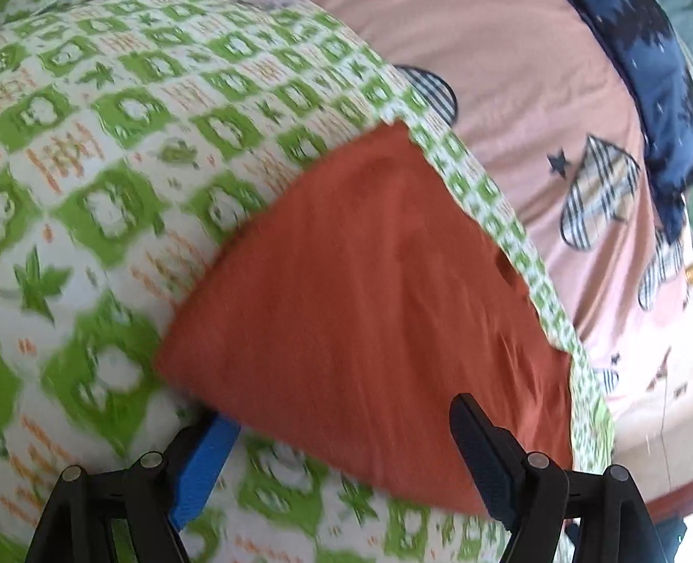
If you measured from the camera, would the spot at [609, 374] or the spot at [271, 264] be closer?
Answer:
the spot at [271, 264]
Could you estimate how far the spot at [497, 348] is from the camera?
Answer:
26.1cm
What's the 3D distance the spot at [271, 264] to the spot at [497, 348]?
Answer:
22.4cm
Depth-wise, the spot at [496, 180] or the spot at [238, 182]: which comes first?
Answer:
the spot at [238, 182]
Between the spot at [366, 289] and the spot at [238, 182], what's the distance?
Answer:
9.0cm
